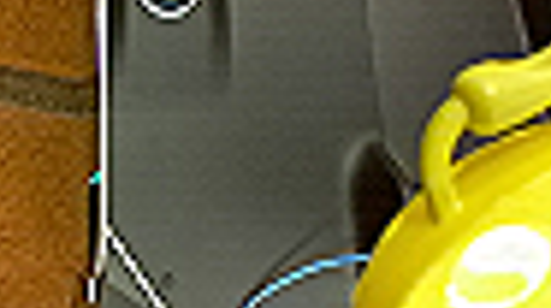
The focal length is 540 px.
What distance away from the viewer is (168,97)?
43.5 cm

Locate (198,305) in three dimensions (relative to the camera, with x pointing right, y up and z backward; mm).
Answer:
(-60, -117, -415)

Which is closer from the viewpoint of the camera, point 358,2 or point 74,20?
point 358,2

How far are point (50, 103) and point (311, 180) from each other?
0.401 meters

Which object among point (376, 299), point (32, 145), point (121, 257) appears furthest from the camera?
point (32, 145)

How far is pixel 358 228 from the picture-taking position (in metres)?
0.450

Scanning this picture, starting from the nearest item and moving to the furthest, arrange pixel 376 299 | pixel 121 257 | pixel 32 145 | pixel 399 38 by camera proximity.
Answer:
pixel 376 299, pixel 121 257, pixel 399 38, pixel 32 145

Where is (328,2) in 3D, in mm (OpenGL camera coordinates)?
(46, 133, -471)

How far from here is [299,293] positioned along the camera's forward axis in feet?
1.414

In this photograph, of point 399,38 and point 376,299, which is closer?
point 376,299

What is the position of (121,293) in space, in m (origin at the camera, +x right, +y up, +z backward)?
(-0.118, -0.107, -0.408)

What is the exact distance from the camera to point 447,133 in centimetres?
13.2

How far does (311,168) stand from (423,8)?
0.207m

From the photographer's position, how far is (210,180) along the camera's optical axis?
1.417 ft

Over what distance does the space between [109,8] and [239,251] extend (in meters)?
0.225

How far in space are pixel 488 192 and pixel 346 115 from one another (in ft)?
1.110

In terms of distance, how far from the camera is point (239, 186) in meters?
0.436

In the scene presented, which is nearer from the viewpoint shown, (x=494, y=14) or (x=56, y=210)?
(x=494, y=14)

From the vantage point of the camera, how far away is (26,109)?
66.9cm

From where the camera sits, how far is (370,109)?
468 mm

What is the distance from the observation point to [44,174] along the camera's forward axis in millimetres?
672

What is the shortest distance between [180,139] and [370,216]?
17.0 centimetres

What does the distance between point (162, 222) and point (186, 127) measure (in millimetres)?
78
